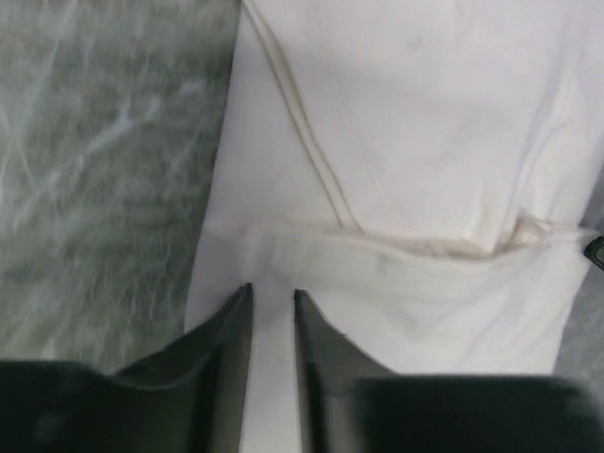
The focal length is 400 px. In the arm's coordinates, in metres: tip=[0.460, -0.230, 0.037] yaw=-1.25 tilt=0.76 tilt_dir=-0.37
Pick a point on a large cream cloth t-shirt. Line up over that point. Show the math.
Large cream cloth t-shirt: pixel (414, 146)
Spot straight below the gripper: (254, 282)
Gap right in the picture: about 0.074 m
Gap up in the picture: about 0.052 m
Picture right, in the arm's axes = (cos(yaw), sin(yaw)) = (cos(-1.25), sin(-1.25)) = (0.315, -0.949)
Picture up, in the arm's axes = (-sin(yaw), cos(yaw)) = (0.949, 0.315)
Move = gap right * picture right + gap up * picture up = 0.074 * (0.315, -0.949) + 0.052 * (0.949, 0.315) = (0.073, -0.054) m
New position = tip + move = (0.460, -0.230) + (0.073, -0.054) = (0.533, -0.284) m
Distance to move = sqrt(0.073^2 + (-0.054)^2) = 0.091 m
Lined up before the move (within 0.02 m)? 0.091 >= 0.02, so no
